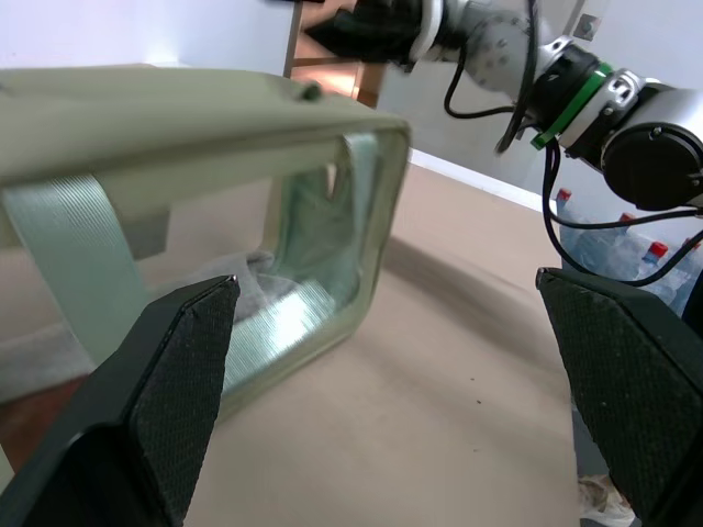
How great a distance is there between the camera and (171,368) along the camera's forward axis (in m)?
0.067

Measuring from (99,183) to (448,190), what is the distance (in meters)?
0.550

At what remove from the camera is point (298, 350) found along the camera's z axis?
265 mm

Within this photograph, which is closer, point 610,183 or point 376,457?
point 376,457

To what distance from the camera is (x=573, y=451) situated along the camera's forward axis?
268mm

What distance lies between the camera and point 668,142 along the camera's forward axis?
0.266 meters

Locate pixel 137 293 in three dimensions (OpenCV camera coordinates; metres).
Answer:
(-0.071, 0.010, 0.143)

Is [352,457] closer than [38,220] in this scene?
No

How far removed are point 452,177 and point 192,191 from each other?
0.581 m

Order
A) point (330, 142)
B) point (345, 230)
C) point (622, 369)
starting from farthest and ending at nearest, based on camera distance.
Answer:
point (345, 230) → point (330, 142) → point (622, 369)

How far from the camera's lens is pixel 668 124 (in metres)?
0.266

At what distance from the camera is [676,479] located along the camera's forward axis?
6.1cm

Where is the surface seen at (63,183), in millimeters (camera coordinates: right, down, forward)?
(-80, -22, 118)

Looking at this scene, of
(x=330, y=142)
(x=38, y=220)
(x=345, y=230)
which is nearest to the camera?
(x=38, y=220)

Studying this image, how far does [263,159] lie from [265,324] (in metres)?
0.115

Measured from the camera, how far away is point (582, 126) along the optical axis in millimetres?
307

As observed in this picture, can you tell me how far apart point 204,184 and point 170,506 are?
11.6 centimetres

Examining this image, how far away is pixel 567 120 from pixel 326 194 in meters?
0.184

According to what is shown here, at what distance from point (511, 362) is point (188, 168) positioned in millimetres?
272

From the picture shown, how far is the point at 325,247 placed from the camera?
0.283 m

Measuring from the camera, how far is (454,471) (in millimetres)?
233

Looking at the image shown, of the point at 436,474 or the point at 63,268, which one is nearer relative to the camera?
the point at 63,268

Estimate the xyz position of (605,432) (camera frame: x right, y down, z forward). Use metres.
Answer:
(0.044, 0.030, 0.076)
